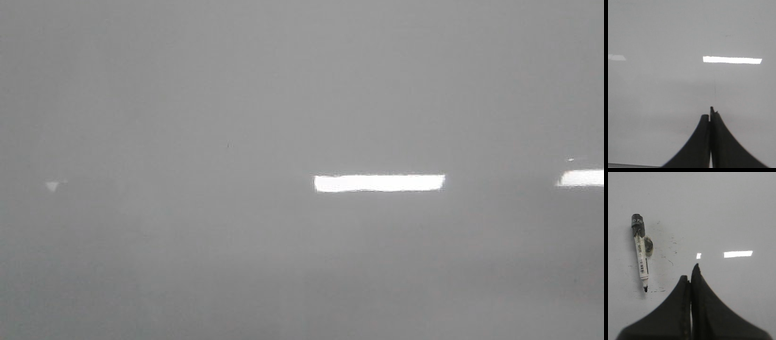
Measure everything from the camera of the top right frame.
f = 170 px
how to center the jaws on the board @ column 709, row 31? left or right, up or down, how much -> To point right at the board @ column 709, row 31, I need to shift 0 centimeters to the left and 4 centimeters up.
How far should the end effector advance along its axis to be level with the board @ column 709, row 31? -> Depth-wise, along the approach, the board @ column 709, row 31 lies in front of the fingers by 22 centimeters.
